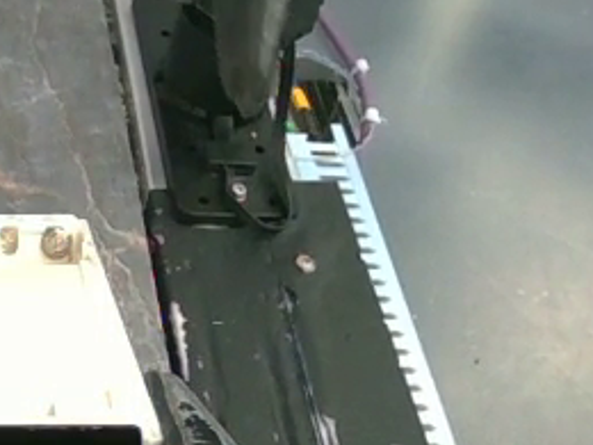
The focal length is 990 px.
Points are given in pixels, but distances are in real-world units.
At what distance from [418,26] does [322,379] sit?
316mm

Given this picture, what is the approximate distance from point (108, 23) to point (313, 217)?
193 millimetres

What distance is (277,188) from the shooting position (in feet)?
1.853

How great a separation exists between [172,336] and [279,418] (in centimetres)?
6.6

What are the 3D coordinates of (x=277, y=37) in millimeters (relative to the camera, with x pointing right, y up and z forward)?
(-5, 36, 199)

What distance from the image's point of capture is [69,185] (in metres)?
0.533

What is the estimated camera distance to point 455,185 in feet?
2.041

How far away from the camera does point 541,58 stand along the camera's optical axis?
28.88 inches

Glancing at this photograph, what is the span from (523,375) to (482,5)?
31.9cm

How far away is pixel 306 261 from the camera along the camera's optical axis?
543 millimetres

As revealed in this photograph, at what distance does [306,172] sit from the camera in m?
0.594

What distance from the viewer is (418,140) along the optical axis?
0.641 meters

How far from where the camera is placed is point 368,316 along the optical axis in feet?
1.744

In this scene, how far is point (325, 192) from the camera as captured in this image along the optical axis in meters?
0.583

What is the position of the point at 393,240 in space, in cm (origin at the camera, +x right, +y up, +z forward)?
(5.0, -1.1, 57.6)

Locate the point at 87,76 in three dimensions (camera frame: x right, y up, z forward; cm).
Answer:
(-12.7, 8.9, 59.6)

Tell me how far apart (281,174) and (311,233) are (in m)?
0.040

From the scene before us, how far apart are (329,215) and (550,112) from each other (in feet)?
0.651
